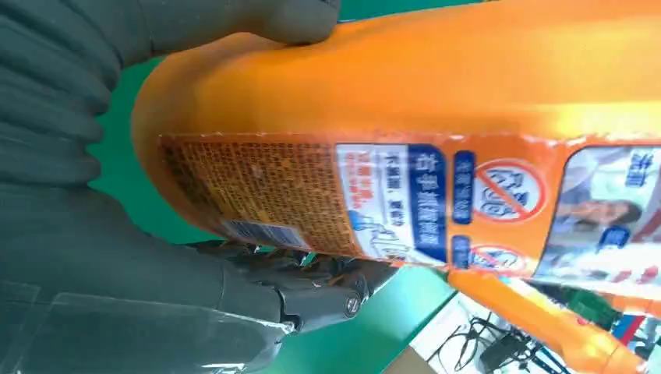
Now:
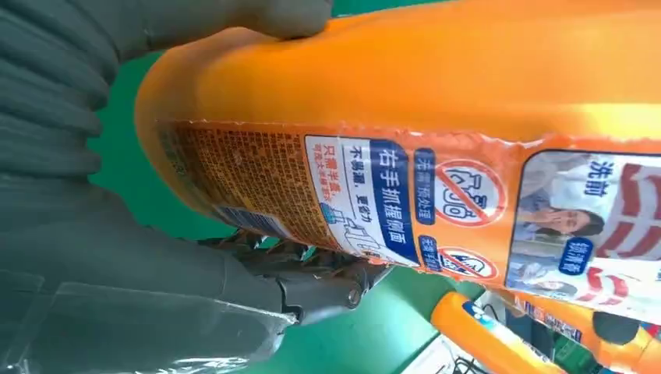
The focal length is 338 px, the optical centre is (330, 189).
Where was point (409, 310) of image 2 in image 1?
[428, 272]
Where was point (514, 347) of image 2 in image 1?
[532, 298]
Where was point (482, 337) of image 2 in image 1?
[500, 291]
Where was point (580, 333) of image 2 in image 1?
hidden
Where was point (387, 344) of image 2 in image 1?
[407, 304]
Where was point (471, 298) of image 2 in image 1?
hidden
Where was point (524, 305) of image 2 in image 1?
hidden
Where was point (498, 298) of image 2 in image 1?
hidden
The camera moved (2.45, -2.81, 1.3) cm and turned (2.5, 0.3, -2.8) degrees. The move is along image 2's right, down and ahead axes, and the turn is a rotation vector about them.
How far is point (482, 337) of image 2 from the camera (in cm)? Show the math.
Same point in image 1: (500, 291)
Lens distortion: small
Corrected for the turn = (500, 291) rotated by (-2.5, -0.3, 2.8) degrees = (495, 315)
Parallax in y = 315 - 337 = -22 px
Pixels from centre = 315 - 189 = 126 px
Depth = (focal length * move down - pixels from centre * move ahead) / parallax = (338 * (-2.81) - 126 * 1.3) / (-22) = (-949.78 - 163.8) / (-22) = -1113.58 / (-22) = 50.6 cm
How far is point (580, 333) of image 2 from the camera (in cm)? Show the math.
Same point in image 1: hidden, so can't triangulate
Depth: about 47.1 cm
